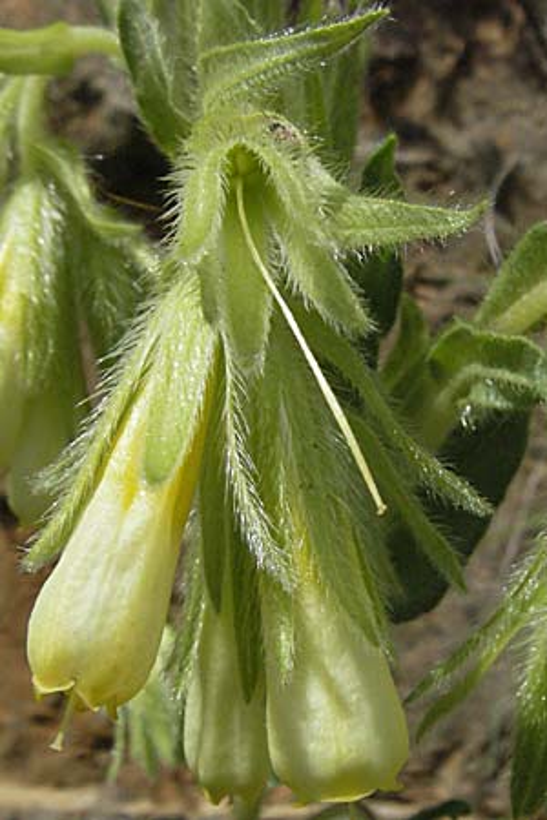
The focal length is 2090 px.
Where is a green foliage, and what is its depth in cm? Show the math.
Location: (272, 61)
Endpoints: (203, 88), (383, 15)
Span in the image = √((383 − 203)² + (88 − 15)²) = 194 px
Real span ≈ 1.4 cm
Depth = focal length × real span / span in the image = 2090 × 1.4 / 194 = 15.1 cm
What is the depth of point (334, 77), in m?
0.175
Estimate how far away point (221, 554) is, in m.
0.145
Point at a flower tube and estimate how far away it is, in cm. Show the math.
Location: (115, 576)
Endpoints: (75, 700), (203, 409)
Span in the image = √((203 − 75)² + (700 − 409)²) = 318 px
Real span ≈ 2.0 cm
Depth = focal length × real span / span in the image = 2090 × 2.0 / 318 = 13.1 cm
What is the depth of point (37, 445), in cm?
17.2
